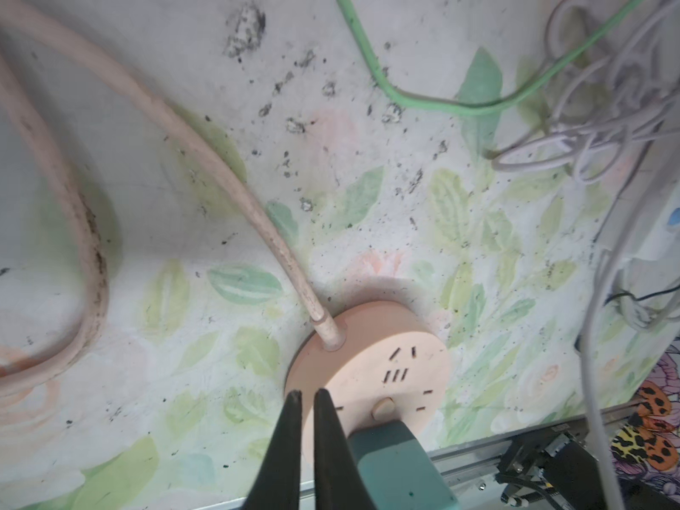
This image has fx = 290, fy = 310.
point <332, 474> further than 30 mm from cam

Yes

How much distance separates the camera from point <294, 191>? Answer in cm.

12.6 cm

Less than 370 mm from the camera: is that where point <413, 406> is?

Yes

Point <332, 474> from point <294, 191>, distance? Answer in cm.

9.6 cm

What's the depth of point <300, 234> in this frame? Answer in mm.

136 mm

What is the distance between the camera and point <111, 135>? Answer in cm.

8.7 cm

